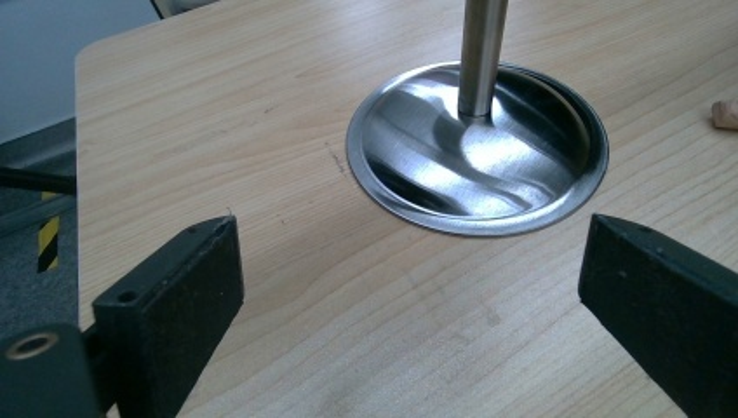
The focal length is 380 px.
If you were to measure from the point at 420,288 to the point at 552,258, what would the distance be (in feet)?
0.20

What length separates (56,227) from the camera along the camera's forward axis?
1.01 meters

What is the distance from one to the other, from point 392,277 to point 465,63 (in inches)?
4.56

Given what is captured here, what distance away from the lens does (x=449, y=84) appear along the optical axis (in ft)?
0.80

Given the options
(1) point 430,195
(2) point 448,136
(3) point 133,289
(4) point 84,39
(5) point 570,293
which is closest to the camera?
(3) point 133,289

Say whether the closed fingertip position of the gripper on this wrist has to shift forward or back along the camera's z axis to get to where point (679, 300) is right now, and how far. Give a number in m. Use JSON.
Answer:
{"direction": "back", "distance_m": 0.053}

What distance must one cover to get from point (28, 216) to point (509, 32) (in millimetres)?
1271

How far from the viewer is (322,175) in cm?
21.6

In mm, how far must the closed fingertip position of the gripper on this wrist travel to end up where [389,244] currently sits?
70

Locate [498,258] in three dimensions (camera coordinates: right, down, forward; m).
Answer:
(0.059, 0.023, 0.171)

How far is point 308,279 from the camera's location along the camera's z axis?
0.577 ft

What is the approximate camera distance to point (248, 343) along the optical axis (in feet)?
0.53

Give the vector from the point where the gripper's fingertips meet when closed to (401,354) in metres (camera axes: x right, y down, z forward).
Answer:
(0.003, 0.052, 0.038)

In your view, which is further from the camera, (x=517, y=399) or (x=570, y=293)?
(x=570, y=293)

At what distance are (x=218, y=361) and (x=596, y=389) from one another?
0.15m

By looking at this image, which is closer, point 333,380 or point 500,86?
point 333,380

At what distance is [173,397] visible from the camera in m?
0.07

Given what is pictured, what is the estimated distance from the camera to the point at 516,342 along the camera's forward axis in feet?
0.48

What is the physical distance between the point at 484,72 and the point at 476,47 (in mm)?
15

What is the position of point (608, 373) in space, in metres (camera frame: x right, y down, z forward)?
(0.088, 0.060, 0.137)

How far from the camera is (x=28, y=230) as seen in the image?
1027 millimetres

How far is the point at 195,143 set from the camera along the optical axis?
247mm

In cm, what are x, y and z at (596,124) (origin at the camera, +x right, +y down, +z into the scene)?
(12.7, -4.7, 20.8)

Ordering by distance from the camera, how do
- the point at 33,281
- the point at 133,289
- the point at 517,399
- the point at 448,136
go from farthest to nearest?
the point at 33,281 > the point at 448,136 > the point at 517,399 > the point at 133,289

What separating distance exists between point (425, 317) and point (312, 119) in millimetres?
151

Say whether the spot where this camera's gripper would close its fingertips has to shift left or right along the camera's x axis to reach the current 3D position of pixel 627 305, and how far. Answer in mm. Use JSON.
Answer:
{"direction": "right", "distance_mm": 37}

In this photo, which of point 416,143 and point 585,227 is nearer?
point 585,227
